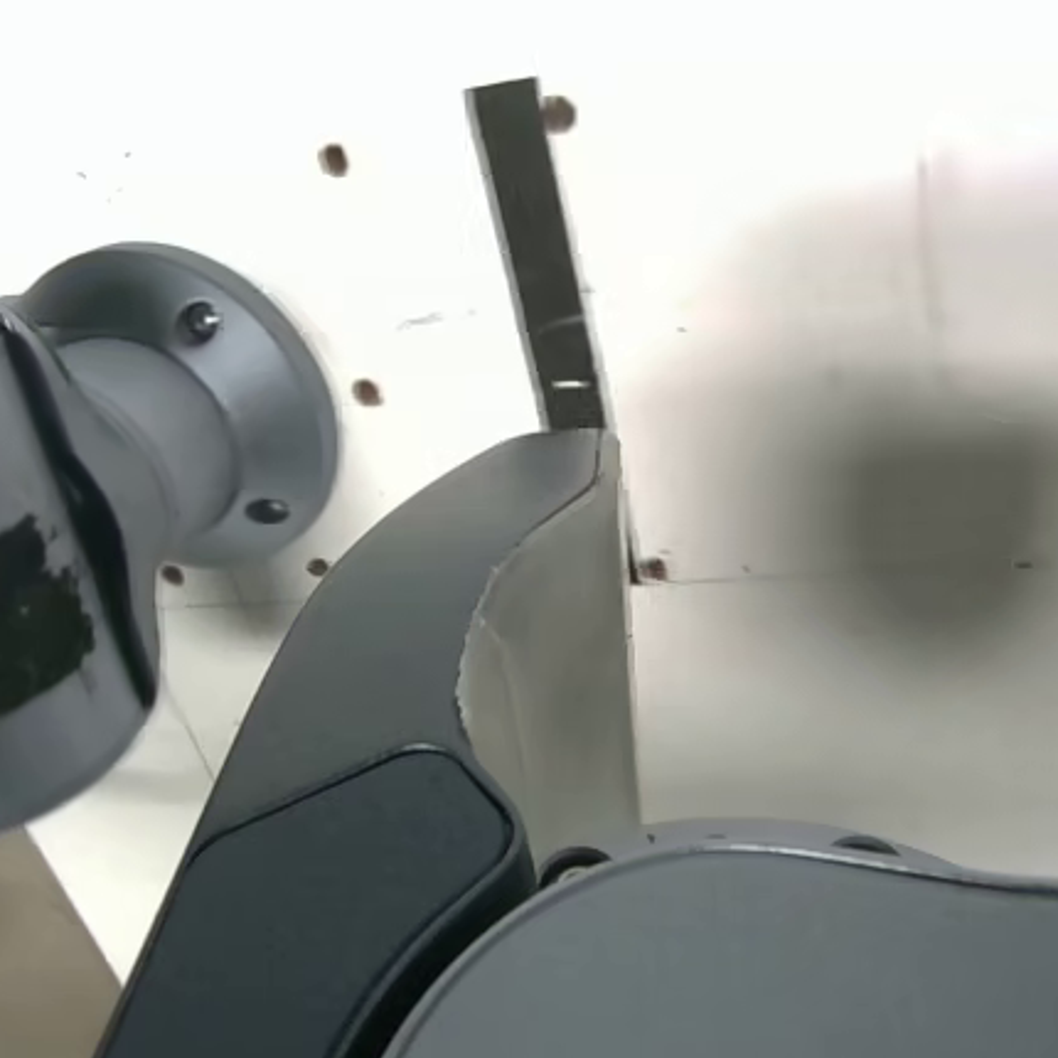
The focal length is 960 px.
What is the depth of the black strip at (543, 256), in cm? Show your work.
Actual size ≈ 1.9 cm
Opposite edges: (504, 265), (571, 250)
Size in the image = √((571 − 504)² + (265 − 250)²) = 69 px
Depth = focal length × actual size / size in the image = 960 × 1.9 / 69 = 26.4 cm
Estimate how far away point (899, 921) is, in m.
0.055
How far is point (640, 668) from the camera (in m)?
0.324
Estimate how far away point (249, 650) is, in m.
0.351
